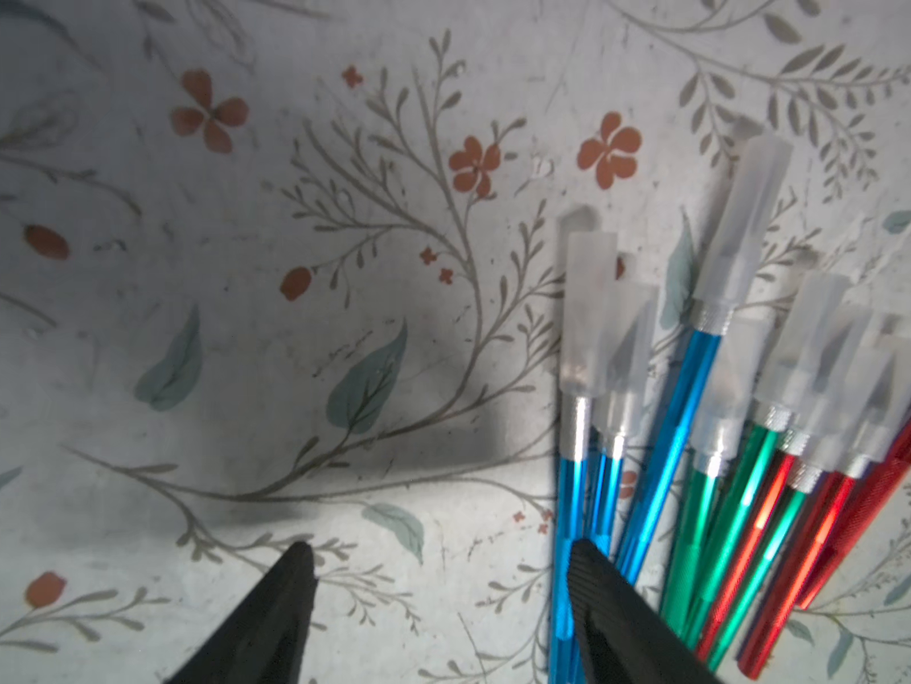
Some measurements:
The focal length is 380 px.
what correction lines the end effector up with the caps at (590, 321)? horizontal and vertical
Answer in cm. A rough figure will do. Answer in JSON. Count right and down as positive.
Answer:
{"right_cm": 4, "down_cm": -5}
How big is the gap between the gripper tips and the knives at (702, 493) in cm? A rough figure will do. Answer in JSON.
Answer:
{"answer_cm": 9}
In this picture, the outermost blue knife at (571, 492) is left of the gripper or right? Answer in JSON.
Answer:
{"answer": "right"}
